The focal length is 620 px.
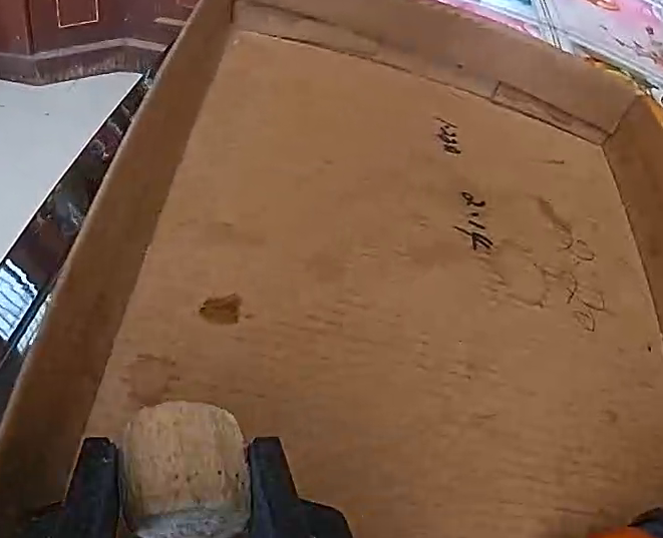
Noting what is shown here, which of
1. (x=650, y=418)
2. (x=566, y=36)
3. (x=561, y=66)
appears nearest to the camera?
(x=650, y=418)

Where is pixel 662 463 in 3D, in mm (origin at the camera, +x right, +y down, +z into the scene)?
(114, 61, 177)

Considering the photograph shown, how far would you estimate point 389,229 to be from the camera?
202mm

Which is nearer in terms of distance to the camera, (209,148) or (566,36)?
(209,148)

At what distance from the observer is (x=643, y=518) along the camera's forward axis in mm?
135

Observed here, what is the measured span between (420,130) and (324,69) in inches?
1.92

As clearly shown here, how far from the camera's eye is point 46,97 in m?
1.369

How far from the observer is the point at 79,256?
0.406ft

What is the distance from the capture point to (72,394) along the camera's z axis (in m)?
0.126

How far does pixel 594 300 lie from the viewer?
213 mm

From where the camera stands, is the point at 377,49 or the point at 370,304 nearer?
the point at 370,304

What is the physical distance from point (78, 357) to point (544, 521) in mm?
128

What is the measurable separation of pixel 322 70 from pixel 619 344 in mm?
159

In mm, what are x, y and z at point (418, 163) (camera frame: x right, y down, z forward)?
(34, -39, 229)

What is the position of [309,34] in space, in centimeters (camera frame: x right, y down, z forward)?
(-0.6, -10.3, 26.0)

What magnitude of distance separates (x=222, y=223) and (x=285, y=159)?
0.039 meters

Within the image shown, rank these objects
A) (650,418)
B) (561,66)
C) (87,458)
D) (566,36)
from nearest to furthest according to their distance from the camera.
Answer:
(87,458) → (650,418) → (561,66) → (566,36)

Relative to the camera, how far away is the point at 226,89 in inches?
8.96

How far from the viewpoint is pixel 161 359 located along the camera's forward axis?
0.152m

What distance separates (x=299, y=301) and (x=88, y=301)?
62mm

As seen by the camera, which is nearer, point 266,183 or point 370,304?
point 370,304

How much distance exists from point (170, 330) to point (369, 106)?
0.133m

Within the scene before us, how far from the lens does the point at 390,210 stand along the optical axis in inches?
8.20
